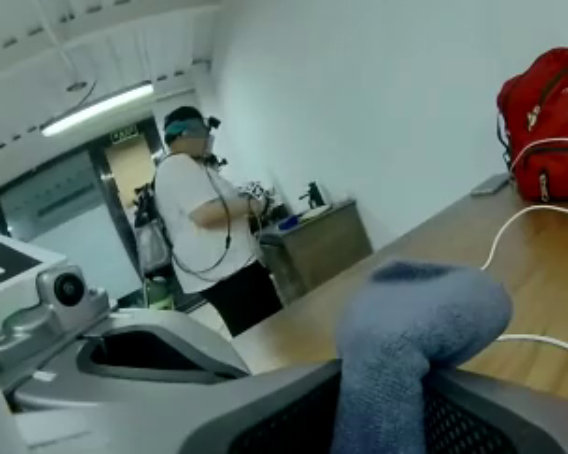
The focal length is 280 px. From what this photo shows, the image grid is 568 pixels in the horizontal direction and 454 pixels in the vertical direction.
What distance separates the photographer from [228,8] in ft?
7.251

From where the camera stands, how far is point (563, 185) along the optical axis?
32.0cm

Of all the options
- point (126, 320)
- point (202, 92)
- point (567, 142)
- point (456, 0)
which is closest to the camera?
point (126, 320)

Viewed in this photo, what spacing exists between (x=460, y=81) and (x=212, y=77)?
3446 millimetres

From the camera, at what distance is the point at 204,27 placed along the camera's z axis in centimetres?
284.2

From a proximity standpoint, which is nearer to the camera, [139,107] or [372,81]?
[372,81]

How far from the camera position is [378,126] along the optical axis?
3.758 ft

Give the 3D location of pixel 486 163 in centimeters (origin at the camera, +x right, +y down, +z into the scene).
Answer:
(62.8, -21.4, 72.8)

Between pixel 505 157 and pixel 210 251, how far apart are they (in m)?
1.026

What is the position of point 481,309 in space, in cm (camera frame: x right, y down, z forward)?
(6.5, 2.9, 7.7)

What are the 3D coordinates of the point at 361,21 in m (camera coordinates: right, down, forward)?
(0.259, -0.844, 0.984)

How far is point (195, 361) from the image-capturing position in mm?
124

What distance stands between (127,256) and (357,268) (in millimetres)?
4141

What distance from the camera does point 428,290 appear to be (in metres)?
0.086

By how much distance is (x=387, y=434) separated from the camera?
0.229 ft

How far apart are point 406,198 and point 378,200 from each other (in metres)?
0.208

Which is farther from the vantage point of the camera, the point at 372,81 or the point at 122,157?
the point at 122,157

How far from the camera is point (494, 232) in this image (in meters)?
0.388

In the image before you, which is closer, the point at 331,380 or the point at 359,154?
the point at 331,380

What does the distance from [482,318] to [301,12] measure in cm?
170.6

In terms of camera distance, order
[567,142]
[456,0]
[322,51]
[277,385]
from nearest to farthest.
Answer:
1. [277,385]
2. [567,142]
3. [456,0]
4. [322,51]

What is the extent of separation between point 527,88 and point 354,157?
3.383ft

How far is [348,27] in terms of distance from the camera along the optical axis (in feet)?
3.493
